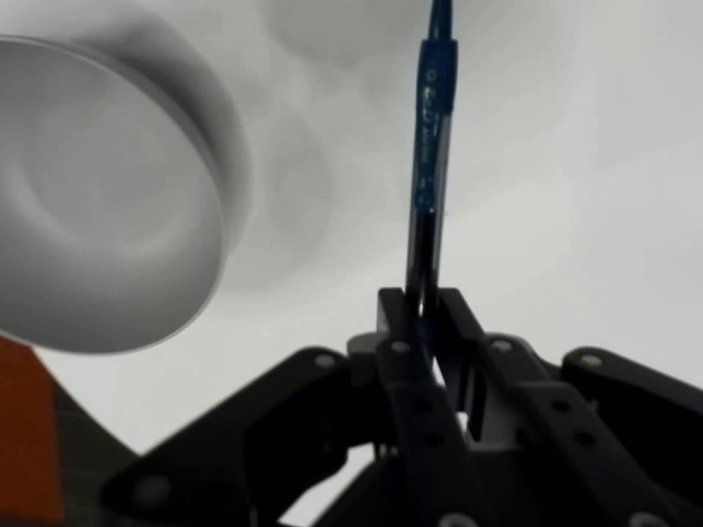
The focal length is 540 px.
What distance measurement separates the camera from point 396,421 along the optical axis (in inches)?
3.69

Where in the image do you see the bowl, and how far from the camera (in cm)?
(67, 197), 31.8 cm

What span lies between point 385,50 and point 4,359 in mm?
1668

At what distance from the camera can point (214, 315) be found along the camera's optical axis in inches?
14.58

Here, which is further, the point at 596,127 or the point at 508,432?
the point at 596,127

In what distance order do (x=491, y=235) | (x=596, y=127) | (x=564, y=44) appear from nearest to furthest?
(x=564, y=44)
(x=596, y=127)
(x=491, y=235)

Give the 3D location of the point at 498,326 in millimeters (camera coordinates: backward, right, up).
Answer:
(-373, 100, -43)

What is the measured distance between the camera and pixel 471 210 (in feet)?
1.073

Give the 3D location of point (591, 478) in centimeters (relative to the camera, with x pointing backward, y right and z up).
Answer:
(-7.9, 3.4, -3.1)

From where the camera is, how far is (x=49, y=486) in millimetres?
1817

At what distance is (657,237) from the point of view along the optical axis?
338 mm

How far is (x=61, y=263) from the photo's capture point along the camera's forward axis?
12.77 inches

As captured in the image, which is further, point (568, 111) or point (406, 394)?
point (568, 111)

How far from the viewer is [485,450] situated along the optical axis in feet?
0.321

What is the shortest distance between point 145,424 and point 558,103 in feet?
1.234

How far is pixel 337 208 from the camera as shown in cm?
32.7

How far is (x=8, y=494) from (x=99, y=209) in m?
2.044

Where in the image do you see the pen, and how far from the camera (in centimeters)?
[433,124], 15.8 centimeters

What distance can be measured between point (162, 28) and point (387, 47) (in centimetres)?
11.5
